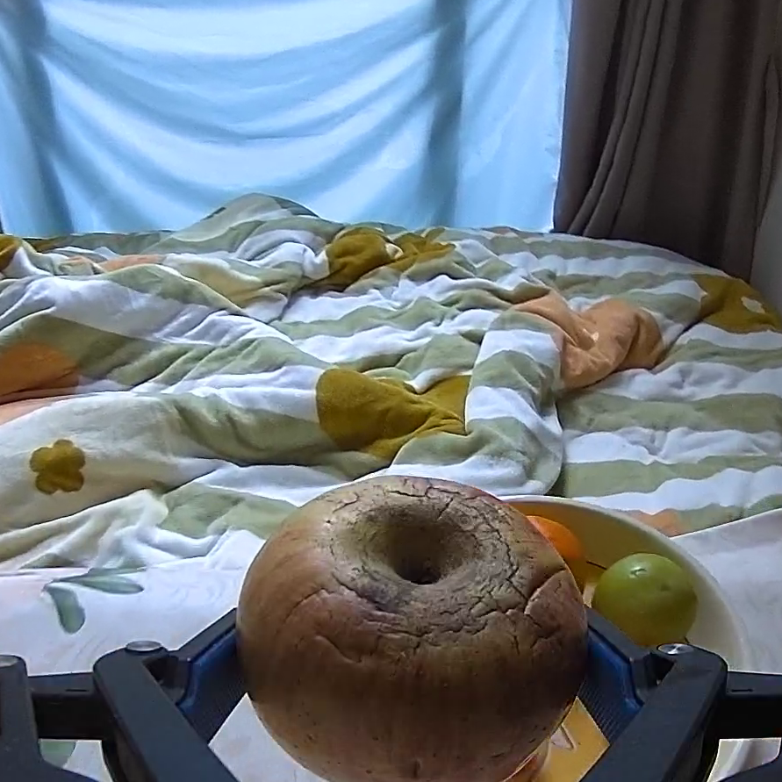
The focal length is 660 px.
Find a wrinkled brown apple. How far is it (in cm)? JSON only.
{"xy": [412, 631], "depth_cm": 10.0}
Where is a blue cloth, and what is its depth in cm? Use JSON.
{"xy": [389, 84], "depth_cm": 121.0}
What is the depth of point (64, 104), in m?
1.120
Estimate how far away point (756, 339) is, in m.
0.910
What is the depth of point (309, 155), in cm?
128.8
